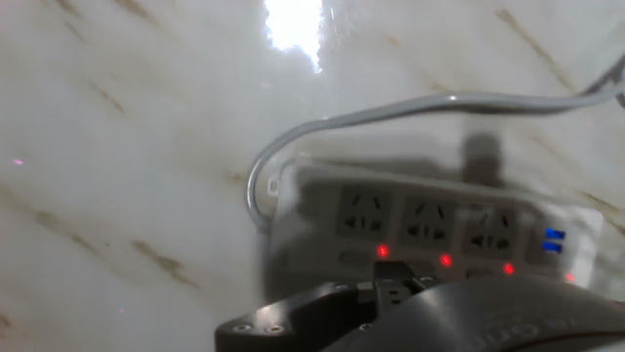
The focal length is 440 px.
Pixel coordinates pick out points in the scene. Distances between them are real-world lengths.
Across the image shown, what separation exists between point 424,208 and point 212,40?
179 millimetres

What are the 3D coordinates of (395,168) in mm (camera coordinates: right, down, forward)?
(55, -7, 313)

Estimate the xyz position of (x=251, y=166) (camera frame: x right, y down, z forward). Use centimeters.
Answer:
(-4.7, -0.8, 31.1)

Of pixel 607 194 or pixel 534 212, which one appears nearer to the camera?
pixel 534 212

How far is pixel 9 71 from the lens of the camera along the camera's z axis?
29.7cm

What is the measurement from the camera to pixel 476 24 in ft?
0.979

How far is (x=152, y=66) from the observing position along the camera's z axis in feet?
0.980

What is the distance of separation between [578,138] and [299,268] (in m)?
0.216

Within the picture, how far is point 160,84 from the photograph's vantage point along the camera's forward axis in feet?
0.987

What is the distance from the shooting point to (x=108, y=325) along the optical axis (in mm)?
330

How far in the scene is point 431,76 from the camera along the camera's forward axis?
0.995 feet

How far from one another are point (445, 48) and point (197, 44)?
16.7 cm

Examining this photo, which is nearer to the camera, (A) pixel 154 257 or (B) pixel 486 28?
(B) pixel 486 28

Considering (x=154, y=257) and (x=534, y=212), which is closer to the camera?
(x=534, y=212)

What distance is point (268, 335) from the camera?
0.107 m

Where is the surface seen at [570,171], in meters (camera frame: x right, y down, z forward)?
(0.180, -0.004, 0.316)

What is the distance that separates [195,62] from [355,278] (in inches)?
7.11

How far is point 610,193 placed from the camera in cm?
32.0

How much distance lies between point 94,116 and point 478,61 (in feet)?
0.869

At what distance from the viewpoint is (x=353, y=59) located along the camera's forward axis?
30.0 centimetres

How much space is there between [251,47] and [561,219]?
0.234m
